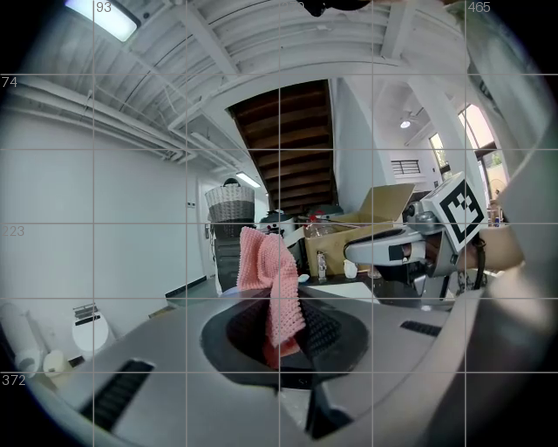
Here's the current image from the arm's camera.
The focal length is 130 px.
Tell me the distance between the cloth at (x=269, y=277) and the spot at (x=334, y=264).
around 743 mm
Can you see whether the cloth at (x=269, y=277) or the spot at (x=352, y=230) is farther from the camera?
the spot at (x=352, y=230)
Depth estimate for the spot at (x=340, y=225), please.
around 1054 mm
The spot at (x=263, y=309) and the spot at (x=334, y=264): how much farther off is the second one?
around 653 mm
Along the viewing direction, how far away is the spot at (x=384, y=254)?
around 133 mm
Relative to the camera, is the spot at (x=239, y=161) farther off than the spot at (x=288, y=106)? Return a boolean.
true
